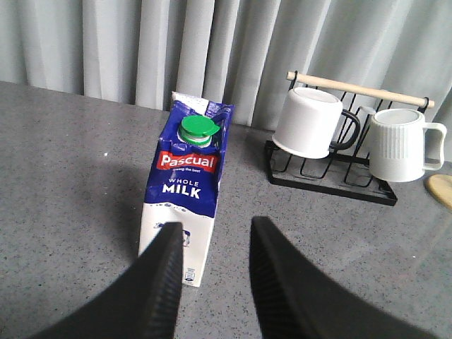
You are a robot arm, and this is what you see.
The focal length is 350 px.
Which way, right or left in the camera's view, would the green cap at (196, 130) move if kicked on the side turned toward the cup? left
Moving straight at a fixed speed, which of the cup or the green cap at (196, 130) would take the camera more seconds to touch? the cup
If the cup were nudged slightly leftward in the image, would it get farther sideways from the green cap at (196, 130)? no
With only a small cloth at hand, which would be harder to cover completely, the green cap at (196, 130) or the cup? the cup
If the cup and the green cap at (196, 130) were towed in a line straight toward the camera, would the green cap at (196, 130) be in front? yes
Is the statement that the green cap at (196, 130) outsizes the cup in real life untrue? yes
